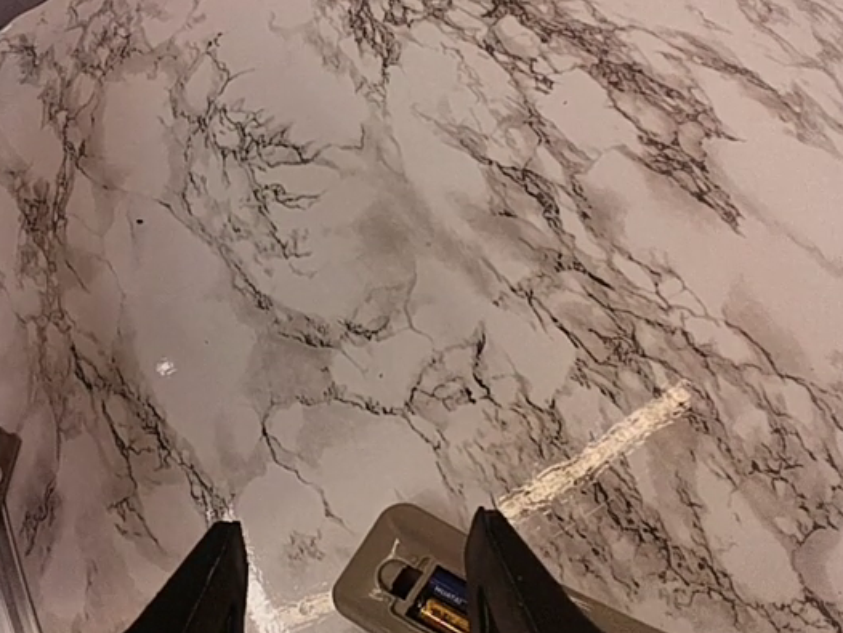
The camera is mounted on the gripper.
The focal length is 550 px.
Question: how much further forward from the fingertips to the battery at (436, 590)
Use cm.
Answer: 3.5cm

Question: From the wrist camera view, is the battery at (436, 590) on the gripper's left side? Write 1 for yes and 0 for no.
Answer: 0

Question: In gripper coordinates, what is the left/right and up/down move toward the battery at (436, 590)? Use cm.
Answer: 2.9cm to the right, then 8.3cm down

